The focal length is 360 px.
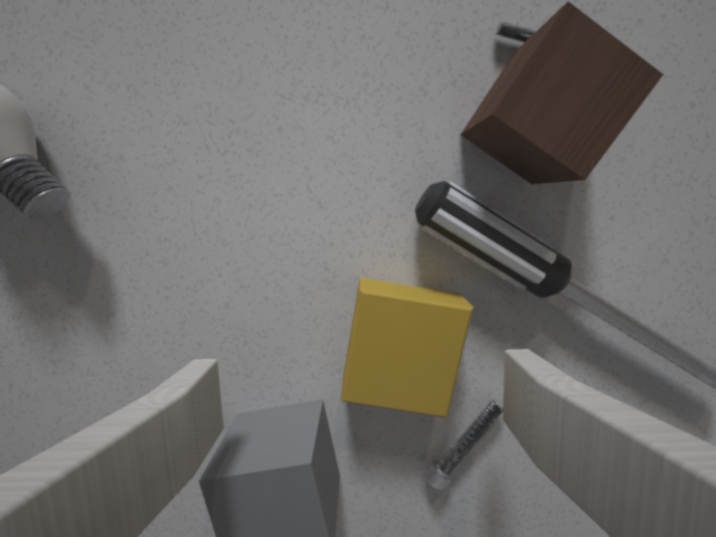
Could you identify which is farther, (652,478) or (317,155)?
(317,155)

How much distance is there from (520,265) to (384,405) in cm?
6.4

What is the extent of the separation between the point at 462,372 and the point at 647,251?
80mm

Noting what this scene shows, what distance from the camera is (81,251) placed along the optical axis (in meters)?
0.131

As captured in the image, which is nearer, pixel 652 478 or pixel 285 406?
pixel 652 478

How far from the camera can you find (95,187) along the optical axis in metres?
0.127

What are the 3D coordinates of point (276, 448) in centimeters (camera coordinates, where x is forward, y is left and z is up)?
(11.7, 2.6, -5.9)

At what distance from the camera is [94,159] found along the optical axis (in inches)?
4.92

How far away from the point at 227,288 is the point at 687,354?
0.543 ft

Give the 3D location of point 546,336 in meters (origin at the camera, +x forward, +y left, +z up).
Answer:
(0.136, -0.071, -0.026)

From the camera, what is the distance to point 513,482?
0.149m

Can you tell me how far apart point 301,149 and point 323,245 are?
0.111ft

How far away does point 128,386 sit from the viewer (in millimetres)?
142

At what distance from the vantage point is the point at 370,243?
130 millimetres

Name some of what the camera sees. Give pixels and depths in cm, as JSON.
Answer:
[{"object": "block", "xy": [405, 347], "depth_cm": 11.8}, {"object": "screwdriver", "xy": [533, 265], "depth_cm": 11.4}, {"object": "bolt", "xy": [461, 447], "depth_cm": 13.8}]

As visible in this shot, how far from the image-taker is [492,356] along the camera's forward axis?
5.43 inches

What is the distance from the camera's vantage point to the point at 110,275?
0.133 metres

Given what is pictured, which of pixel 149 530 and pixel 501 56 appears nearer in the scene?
pixel 501 56
